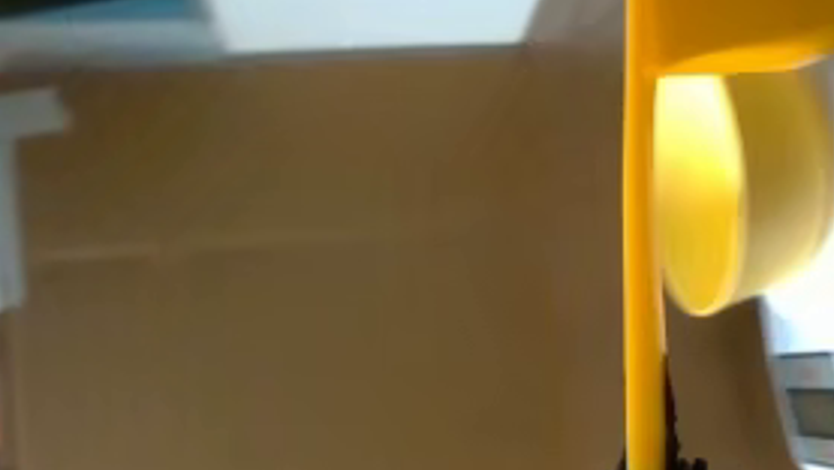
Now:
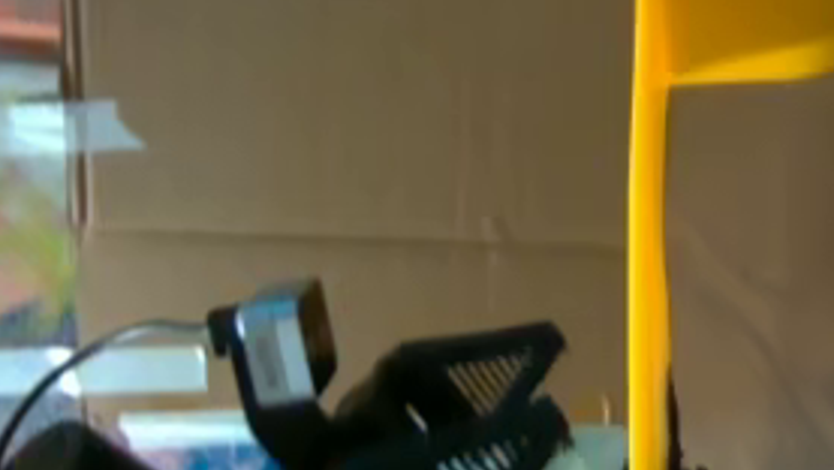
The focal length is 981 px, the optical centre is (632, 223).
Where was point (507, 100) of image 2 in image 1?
[410, 423]
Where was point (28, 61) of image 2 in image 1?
out of view
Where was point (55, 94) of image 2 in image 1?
out of view
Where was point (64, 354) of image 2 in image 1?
out of view
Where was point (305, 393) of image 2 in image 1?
out of view
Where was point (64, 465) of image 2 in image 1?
out of view
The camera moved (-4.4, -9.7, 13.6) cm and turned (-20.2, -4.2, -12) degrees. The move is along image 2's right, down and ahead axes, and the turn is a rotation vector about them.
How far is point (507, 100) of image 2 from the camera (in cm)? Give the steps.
Match in image 1: (410, 423)
Lens distortion: small
With the camera's turn undone = (410, 423) rotated by (20.2, 4.2, 12) degrees = (485, 33)
Shift in y = 33 − 100 = -67 px
Pixels from centre = 33 − 223 = -190 px
Depth = (focal length × move down − pixels from centre × move ahead) ÷ shift = (981 × (-9.7) − (-190) × 13.6) ÷ (-67) = (-9515.7 − (-2584)) ÷ (-67) = -6931.7 ÷ (-67) = 103.5 cm
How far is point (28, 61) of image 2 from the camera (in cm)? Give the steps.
Match in image 1: out of view, so can't triangulate
Estimated depth ≈ 94.1 cm
